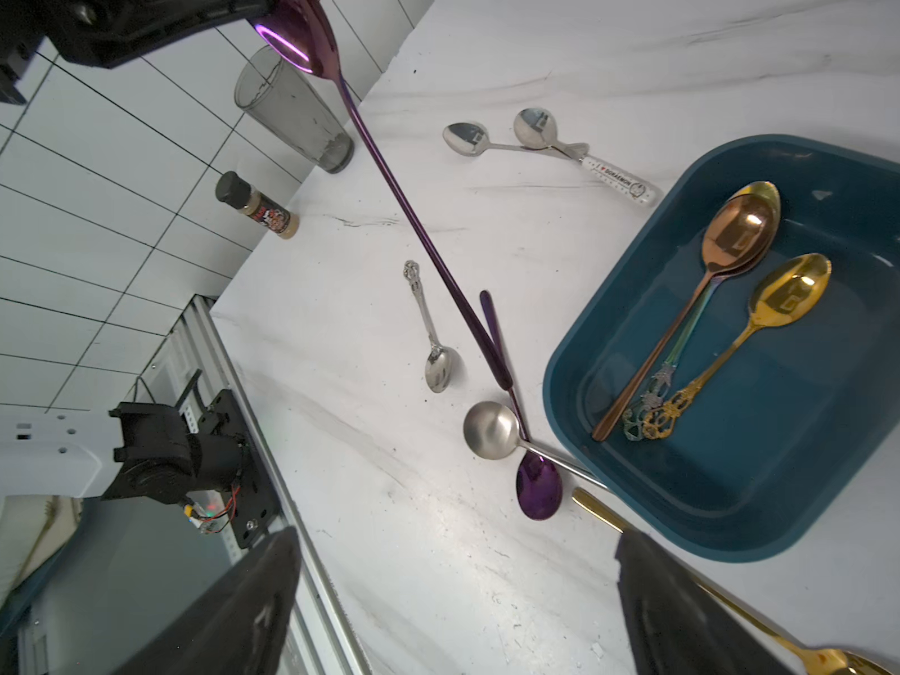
Q: Estimate the straight-line distance from the gripper tips to the plain silver spoon seen at (443, 357). Give it in millimetres.
A: 297
Q: Estimate the straight-line distance from the gripper tips to the small gold spoon seen at (788, 291). Give it in millimetres.
A: 296
Q: Estimate the straight-line distance from the gripper tips to the copper spoon seen at (736, 235). Give it in millimetres.
A: 304
